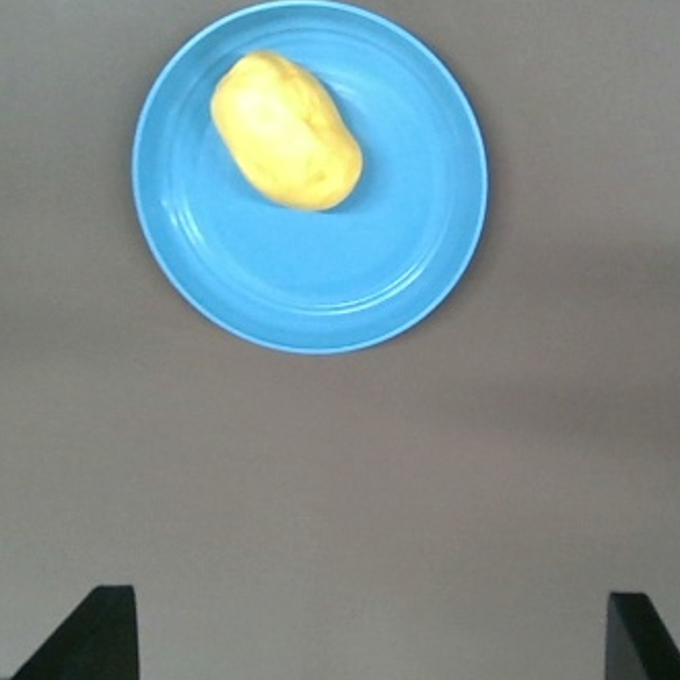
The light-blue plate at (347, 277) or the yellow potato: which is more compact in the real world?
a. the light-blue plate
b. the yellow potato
b
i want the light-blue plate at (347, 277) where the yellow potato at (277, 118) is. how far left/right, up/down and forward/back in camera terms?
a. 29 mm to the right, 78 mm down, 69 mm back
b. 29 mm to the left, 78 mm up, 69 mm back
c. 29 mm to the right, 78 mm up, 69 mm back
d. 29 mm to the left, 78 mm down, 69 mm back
b
